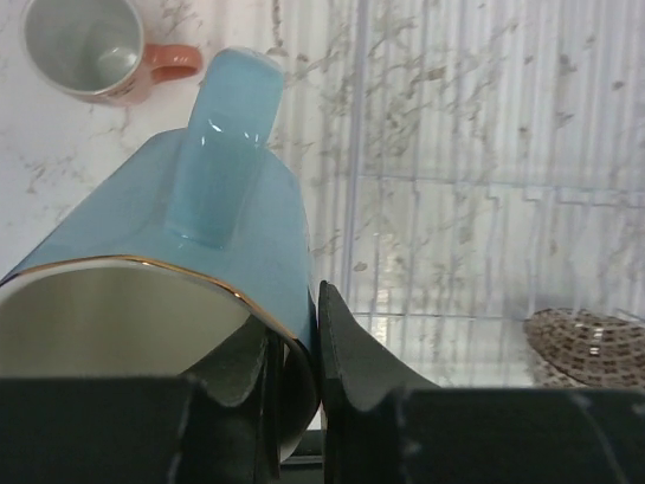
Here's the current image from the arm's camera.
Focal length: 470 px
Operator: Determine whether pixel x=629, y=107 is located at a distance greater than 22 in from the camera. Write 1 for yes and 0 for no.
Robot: 0
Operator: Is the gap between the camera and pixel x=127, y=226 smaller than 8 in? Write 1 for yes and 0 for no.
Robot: 1
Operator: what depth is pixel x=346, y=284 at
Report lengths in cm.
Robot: Roughly 38.3 cm from the viewpoint.
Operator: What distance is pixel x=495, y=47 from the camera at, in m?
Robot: 0.384 m from the camera.
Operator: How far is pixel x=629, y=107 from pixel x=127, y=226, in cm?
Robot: 44.6 cm
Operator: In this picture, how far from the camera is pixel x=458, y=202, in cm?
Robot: 39.1 cm or so.
